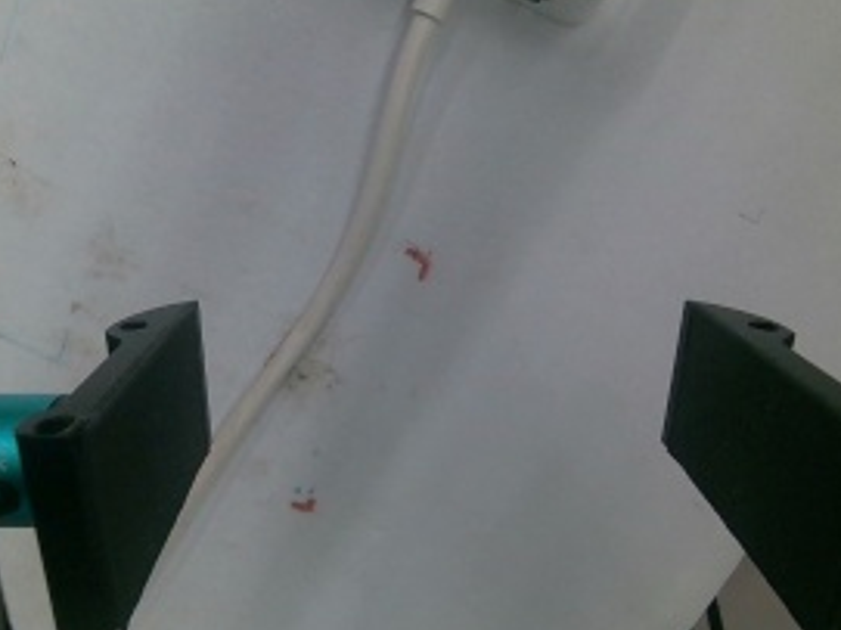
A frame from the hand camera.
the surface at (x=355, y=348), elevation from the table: 0.0 cm
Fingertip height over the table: 10.4 cm
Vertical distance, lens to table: 21.4 cm
